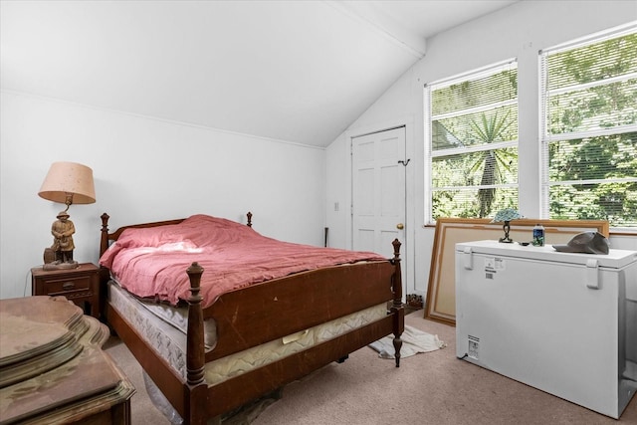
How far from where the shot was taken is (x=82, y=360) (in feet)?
1.94

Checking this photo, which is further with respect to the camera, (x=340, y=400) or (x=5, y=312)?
(x=340, y=400)

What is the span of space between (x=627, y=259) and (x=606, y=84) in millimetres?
1697

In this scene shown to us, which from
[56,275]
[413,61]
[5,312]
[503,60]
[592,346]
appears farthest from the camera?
[413,61]

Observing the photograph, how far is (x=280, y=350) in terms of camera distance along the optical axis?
1734mm

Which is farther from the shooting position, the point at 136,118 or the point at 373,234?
the point at 373,234

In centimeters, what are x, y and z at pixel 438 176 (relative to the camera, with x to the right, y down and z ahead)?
(138, -41, 387)

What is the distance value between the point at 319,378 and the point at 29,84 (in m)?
3.24

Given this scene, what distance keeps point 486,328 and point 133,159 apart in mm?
3418

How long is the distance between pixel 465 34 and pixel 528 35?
628mm

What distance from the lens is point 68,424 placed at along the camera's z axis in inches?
18.9

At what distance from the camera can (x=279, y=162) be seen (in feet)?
14.8

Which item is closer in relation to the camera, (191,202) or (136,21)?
(136,21)

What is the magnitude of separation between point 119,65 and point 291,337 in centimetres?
271

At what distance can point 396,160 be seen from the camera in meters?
4.11

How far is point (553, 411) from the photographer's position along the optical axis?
6.22 feet

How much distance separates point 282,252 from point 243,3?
204cm

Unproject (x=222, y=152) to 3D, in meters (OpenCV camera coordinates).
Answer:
(-1.13, -0.70, 3.97)

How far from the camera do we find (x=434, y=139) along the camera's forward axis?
153 inches

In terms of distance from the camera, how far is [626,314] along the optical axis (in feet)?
6.48

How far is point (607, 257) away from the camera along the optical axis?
1882 millimetres

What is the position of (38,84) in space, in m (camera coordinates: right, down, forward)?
(-2.31, -1.06, 2.78)

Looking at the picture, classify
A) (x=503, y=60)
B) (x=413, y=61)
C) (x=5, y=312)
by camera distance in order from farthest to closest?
(x=413, y=61) > (x=503, y=60) > (x=5, y=312)
